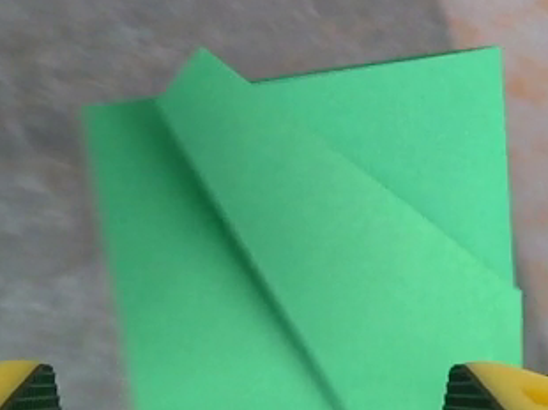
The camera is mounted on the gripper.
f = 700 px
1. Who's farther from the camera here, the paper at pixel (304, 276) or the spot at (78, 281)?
The spot at (78, 281)
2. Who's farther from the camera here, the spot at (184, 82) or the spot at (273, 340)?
The spot at (273, 340)
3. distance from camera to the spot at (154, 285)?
5.8 inches
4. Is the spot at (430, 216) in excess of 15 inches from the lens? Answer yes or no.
No
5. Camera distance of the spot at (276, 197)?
5.7 inches
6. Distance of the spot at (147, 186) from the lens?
5.6 inches
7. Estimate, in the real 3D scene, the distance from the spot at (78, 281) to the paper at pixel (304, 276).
9.5 inches
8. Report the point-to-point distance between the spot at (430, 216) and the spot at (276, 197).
1.5 inches
